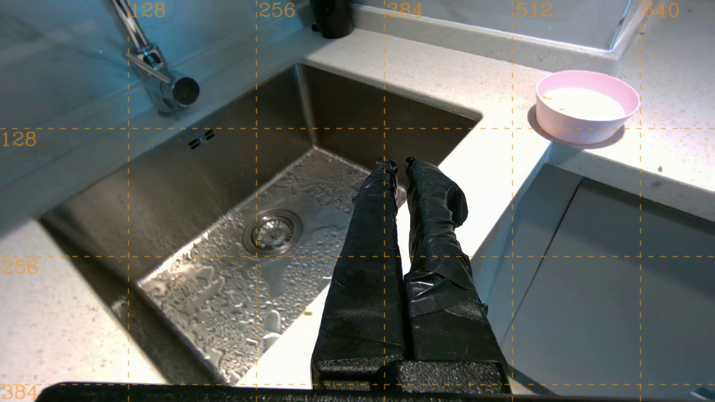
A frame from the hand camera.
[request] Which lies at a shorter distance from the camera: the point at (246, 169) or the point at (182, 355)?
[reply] Between the point at (246, 169) and the point at (182, 355), the one more in the foreground is the point at (182, 355).
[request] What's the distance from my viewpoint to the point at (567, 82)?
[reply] Measured from the camera, the point at (567, 82) is 19.8 inches away.
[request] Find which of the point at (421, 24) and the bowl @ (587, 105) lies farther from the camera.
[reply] Of the point at (421, 24) and the bowl @ (587, 105), the one farther from the camera is the point at (421, 24).
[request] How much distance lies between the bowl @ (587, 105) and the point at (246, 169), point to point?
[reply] distance from the bowl @ (587, 105) to the point at (246, 169) is roughly 22.8 inches
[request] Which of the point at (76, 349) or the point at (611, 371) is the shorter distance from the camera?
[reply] Between the point at (76, 349) and the point at (611, 371), the one closer to the camera is the point at (76, 349).
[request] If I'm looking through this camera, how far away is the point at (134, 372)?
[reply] From the lens, the point at (134, 372) is about 12.3 inches away.
